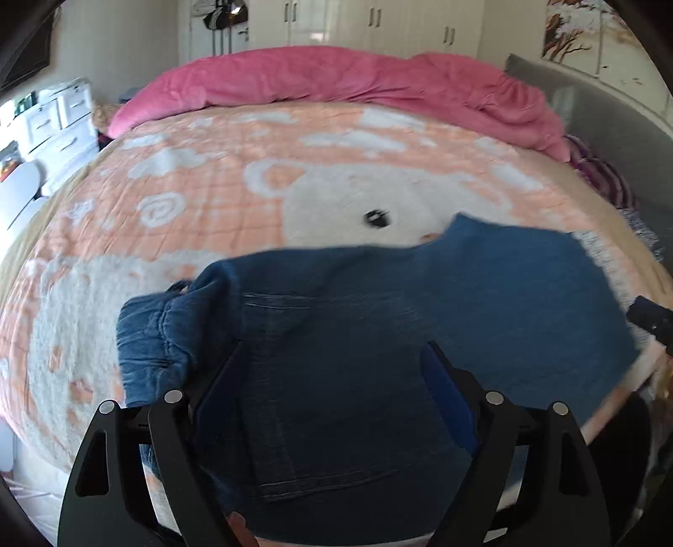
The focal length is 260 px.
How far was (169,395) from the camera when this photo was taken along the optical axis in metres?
0.06

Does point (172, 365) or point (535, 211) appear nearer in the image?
point (172, 365)

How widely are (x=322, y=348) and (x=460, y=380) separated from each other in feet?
0.25

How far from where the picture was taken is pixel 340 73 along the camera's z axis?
63.7 cm

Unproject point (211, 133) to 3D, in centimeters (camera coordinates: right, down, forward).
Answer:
(-25.0, -29.3, 42.7)

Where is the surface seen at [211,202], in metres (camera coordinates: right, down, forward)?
(-0.139, -0.084, 0.261)

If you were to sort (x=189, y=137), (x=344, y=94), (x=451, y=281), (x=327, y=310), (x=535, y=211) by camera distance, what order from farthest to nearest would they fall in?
(x=344, y=94)
(x=189, y=137)
(x=535, y=211)
(x=451, y=281)
(x=327, y=310)

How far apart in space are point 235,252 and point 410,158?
32.3 centimetres

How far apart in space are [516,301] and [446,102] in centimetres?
78.9

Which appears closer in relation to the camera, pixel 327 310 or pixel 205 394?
pixel 205 394

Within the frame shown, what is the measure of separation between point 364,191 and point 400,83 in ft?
2.18

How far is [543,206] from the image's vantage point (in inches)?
13.72

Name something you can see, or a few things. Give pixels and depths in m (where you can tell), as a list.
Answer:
- grey headboard [597,114]
- pink duvet [337,84]: 0.654 m

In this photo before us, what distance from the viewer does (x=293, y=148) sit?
0.37m

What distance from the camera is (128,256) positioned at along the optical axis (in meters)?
0.20

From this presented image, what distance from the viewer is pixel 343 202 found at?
0.903ft

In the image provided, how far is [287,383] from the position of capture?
0.12m

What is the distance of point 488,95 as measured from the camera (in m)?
0.61
